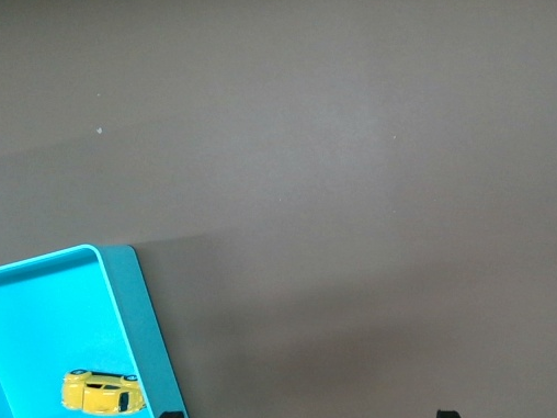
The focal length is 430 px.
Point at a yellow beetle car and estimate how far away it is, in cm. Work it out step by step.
Location: (92, 393)
Opposite edges: (101, 414), (106, 373)
Span in the image = sqrt((106 - 101)^2 + (414 - 373)^2) = 41 px
True span ≈ 5.0 cm
Distance = focal length * true span / span in the image = 430 * 5.0 / 41 = 52.4 cm
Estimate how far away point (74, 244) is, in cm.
54.1
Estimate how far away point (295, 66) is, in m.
0.521
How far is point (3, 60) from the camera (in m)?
0.508
